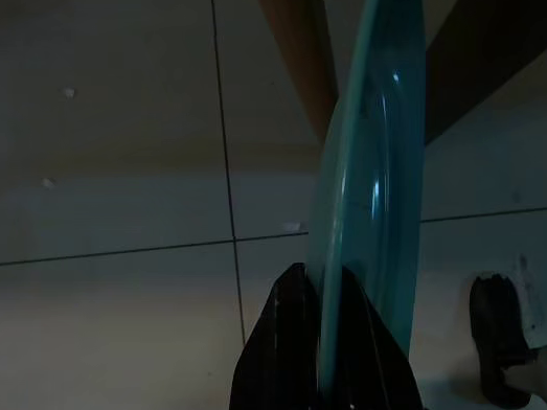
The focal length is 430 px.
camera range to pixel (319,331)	0.078m
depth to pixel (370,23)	0.106m
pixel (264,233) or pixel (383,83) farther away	Pixel (264,233)
